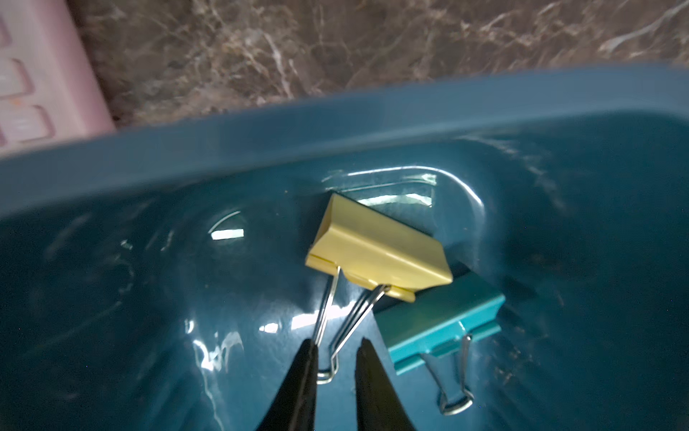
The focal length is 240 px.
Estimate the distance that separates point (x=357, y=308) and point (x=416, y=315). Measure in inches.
1.0 inches
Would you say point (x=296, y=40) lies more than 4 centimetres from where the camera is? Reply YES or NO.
YES
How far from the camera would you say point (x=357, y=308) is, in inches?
Around 4.2 inches.
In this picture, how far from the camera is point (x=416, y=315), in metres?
0.103 metres from the camera.
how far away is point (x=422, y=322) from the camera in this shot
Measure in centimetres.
I'd say 10.1 centimetres.
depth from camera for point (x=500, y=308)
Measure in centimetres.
Close to 10.8 centimetres.
